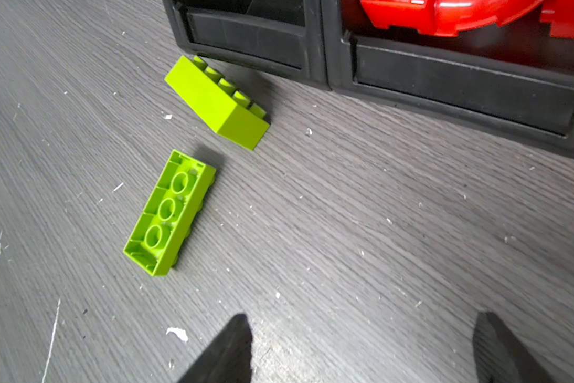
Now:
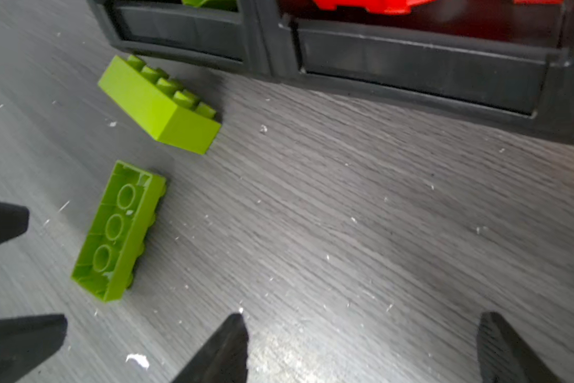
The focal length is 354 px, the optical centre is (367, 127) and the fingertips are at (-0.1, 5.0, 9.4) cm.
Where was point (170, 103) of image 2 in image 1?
[230, 100]
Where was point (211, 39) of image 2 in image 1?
[272, 47]
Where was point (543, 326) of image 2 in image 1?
[564, 333]
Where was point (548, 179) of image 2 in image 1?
out of view
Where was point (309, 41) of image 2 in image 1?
[365, 55]
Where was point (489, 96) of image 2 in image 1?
[526, 116]
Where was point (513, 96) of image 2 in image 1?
[549, 117]
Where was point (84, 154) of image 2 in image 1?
[140, 141]
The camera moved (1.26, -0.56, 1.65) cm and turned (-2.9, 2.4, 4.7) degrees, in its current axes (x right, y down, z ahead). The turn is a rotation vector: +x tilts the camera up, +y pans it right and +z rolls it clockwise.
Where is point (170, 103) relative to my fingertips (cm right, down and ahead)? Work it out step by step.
Match in image 1: (230, 100)
Lens distortion: small
With the camera's turn undone = (230, 100) rotated by (2.9, -2.4, -4.7) degrees = (209, 93)
Disparity in x = 209 - 170 = 39 px
Pixels from centre = 209 - 367 = -158 px
Depth = (focal length · move right - pixels from centre · move ahead) / disparity = (354 · 1.26 - (-158) · 1.65) / 39 = (446.04 - (-260.7)) / 39 = 706.74 / 39 = 18.1 cm
Right of the camera = (x - centre x) · depth / focal length = (170 - 367) · 18.1 / 354 = -10.1 cm
Down from the camera = (y - centre y) · depth / focal length = (103 - 127) · 18.1 / 354 = -1.2 cm
From the fingertips = (right, down, depth) - fingertips = (-10.1, -1.2, 18.1) - (-0.1, 5.0, 9.4) = (-10.0, -6.2, 8.7) cm
Between the fingers? no
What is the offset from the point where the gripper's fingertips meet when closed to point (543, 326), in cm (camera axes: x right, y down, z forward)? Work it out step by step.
Match in image 1: (564, 333)
Lens distortion: small
With the camera's turn undone = (564, 333) rotated by (2.9, -2.4, -4.7) degrees = (555, 290)
Disparity in y = 290 - 326 = -36 px
Pixels from centre = 290 - 127 = 163 px
Depth = (focal length · move down - pixels from centre · move ahead) / disparity = (354 · (-0.56) - 163 · 1.65) / (-36) = (-198.24 - 268.95) / (-36) = -467.19 / (-36) = 13.0 cm
Right of the camera ≈ 6.5 cm
Down from the camera ≈ 6.9 cm
From the fingertips = (right, down, depth) - fingertips = (6.5, 6.9, 13.0) - (-0.1, 5.0, 9.4) = (6.6, 1.9, 3.6) cm
Between the fingers? no
